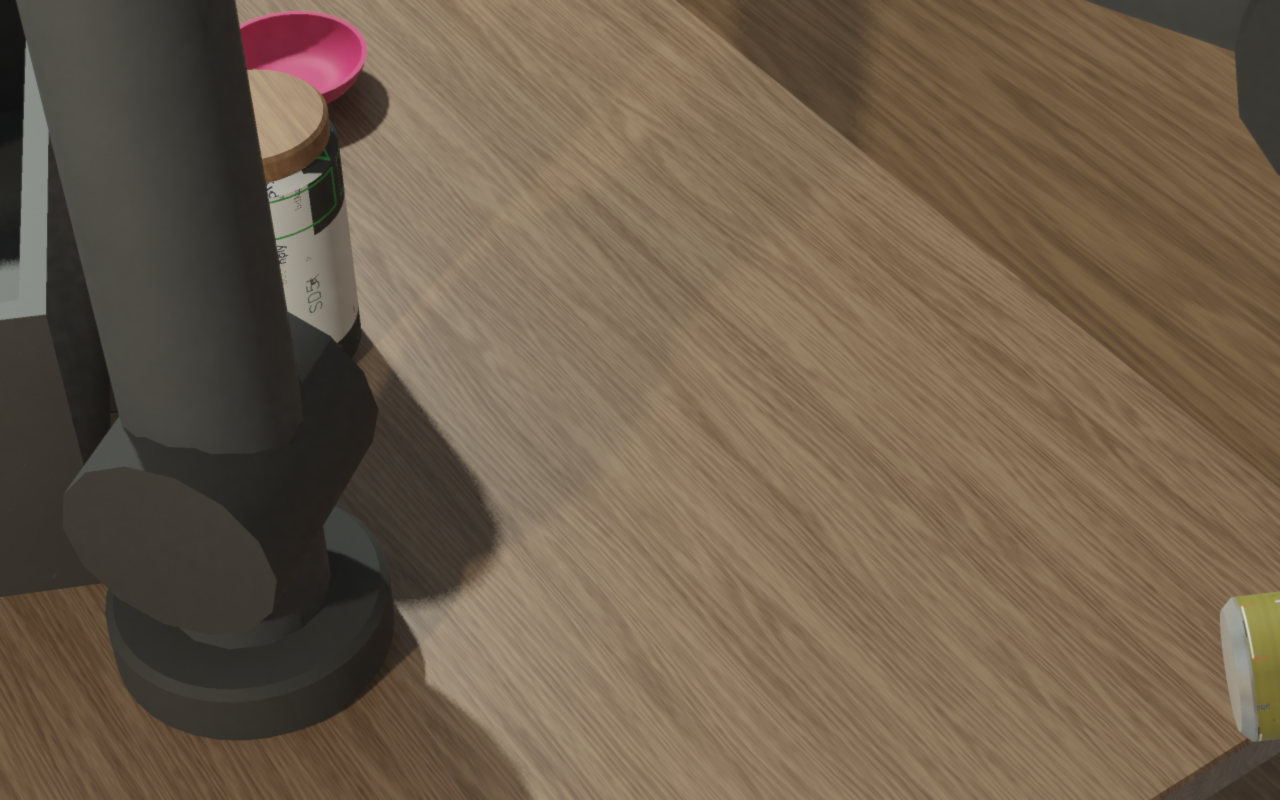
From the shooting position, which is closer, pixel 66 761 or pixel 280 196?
pixel 66 761

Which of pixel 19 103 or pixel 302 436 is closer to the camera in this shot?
pixel 302 436

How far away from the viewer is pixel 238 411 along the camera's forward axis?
34.96 inches

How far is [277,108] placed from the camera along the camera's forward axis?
1.075m

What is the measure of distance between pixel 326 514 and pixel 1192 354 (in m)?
0.449

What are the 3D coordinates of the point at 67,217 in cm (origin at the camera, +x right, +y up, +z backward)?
(-27.5, 8.8, -106.2)

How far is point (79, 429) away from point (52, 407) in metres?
0.030

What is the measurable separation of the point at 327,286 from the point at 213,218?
0.949 ft

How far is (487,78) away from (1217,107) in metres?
0.490

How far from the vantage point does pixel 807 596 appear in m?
1.048

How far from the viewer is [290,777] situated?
38.32 inches

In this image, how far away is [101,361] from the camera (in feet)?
3.704

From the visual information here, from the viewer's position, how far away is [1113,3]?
0.637m

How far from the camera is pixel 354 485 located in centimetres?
110.2

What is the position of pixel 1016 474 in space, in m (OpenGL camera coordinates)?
(0.188, -0.037, -1.106)

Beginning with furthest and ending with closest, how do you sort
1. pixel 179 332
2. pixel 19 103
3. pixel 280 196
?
pixel 19 103
pixel 280 196
pixel 179 332

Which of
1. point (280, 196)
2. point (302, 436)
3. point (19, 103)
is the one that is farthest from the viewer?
point (19, 103)

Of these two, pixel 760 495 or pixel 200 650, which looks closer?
pixel 200 650

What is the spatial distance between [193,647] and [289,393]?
0.468ft

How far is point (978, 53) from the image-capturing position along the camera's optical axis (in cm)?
116.5

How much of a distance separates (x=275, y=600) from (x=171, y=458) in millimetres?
76

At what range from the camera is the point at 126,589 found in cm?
94.6

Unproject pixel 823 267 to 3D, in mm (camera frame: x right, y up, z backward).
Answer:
(101, 73, -1222)
